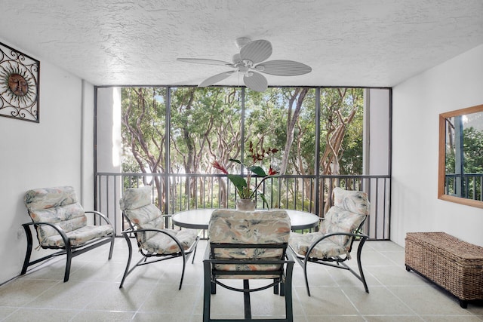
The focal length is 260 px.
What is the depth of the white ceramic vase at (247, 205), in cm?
249.8
